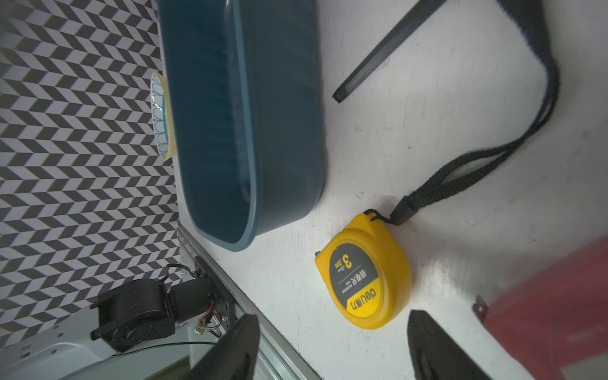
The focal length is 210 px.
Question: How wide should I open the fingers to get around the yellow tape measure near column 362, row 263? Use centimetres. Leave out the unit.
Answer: 5.0

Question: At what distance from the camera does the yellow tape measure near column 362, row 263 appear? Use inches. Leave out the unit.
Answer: 4.5

